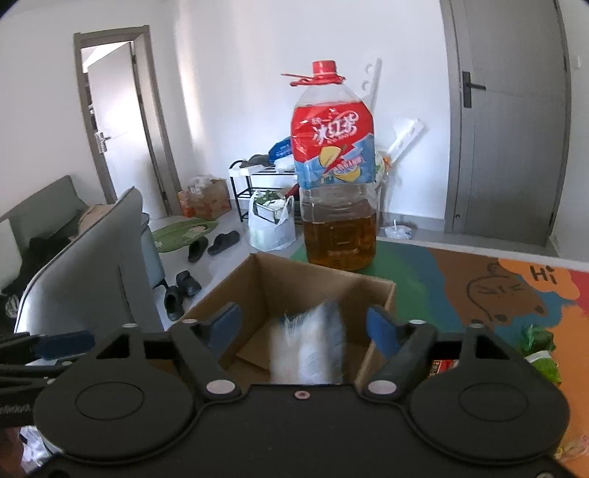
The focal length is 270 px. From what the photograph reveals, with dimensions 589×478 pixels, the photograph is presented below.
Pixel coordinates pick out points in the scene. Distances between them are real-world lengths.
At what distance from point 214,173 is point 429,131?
190.4 centimetres

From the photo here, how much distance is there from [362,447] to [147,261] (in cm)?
161.4

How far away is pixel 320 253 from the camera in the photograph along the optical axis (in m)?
0.396

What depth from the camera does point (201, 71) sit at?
1.950 metres

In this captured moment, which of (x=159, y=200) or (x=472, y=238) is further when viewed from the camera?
(x=159, y=200)

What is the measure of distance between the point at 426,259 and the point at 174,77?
2.695 m

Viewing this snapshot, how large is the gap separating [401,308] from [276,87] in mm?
1923

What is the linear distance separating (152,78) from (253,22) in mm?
1124

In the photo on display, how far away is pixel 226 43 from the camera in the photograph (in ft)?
5.629

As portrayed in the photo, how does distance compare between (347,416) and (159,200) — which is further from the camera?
(159,200)

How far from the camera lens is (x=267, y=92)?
5.995 feet

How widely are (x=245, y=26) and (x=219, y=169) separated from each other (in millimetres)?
1328

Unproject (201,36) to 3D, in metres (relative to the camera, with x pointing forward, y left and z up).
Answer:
(1.749, 0.868, 1.784)

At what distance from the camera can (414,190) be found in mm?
1759

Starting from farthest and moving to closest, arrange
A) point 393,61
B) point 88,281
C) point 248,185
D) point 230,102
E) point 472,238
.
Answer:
point 248,185, point 230,102, point 472,238, point 393,61, point 88,281

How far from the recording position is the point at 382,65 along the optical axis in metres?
1.405

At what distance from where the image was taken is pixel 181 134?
2.354 metres

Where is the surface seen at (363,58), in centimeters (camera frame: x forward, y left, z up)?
(142.9, -38.5, 117.2)

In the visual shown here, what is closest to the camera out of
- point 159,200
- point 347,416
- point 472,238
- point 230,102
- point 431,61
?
point 347,416

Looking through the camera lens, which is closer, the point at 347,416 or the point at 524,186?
the point at 347,416

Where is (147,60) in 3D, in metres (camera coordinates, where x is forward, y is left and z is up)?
(1.830, 1.439, 1.707)

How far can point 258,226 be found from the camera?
72.77 inches

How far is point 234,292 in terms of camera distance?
0.276 metres
